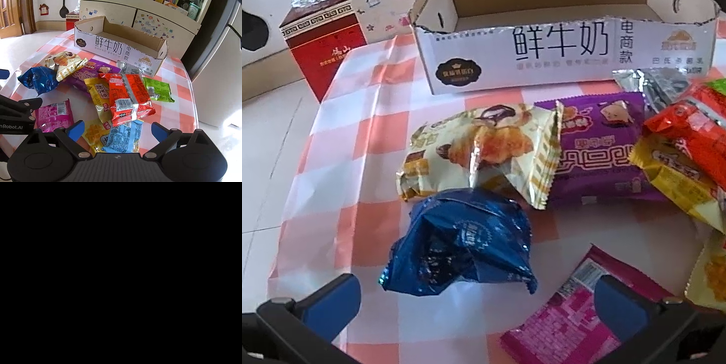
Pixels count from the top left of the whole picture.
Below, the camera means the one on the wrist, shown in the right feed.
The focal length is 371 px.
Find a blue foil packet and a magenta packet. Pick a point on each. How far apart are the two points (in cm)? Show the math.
Blue foil packet: pixel (458, 249), depth ≈ 18.5 cm
Magenta packet: pixel (561, 333), depth ≈ 19.0 cm
Difference across the image ≈ 7.4 cm
Depth difference = 19.0 − 18.5 = 0.5 cm
Distance = √(difference across the image² + depth difference²) = √(7.4² + 0.5²) = 7.4 cm
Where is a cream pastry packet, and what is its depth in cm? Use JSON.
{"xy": [483, 150], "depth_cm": 22.7}
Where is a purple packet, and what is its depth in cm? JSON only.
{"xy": [601, 155], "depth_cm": 23.7}
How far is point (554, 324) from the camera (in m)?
0.19
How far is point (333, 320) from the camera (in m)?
0.11
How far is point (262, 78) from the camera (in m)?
1.02
